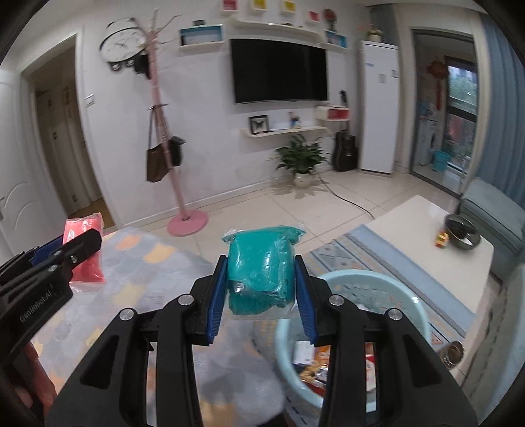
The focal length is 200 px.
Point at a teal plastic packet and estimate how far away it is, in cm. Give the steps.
Position in the image: (259, 273)
Edge pixels: (227, 274), (294, 272)
Span in pixels = √((294 - 227)² + (274 - 272)²) = 67 px
Actual span ≈ 3.5 cm
Depth = focal length × actual span / span in pixels = 200 × 3.5 / 67 = 10.4 cm
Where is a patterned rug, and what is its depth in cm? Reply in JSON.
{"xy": [377, 263], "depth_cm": 66.3}
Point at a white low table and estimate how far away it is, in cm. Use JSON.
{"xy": [423, 236], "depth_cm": 73.2}
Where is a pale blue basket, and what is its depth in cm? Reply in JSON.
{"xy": [358, 279], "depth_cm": 34.9}
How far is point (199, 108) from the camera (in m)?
1.484
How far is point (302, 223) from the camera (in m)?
1.585
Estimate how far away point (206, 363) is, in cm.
16.6
